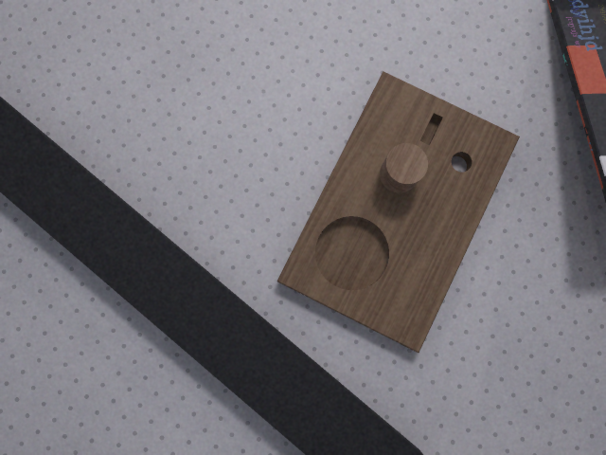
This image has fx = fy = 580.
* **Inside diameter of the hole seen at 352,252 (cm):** 3
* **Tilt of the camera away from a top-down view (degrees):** 7
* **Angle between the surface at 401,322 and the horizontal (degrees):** 0
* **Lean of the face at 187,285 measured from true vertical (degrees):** 90
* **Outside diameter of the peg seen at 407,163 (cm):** 2
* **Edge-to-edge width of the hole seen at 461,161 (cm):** 1
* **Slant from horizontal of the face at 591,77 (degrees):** 18
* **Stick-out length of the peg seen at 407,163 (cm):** 2
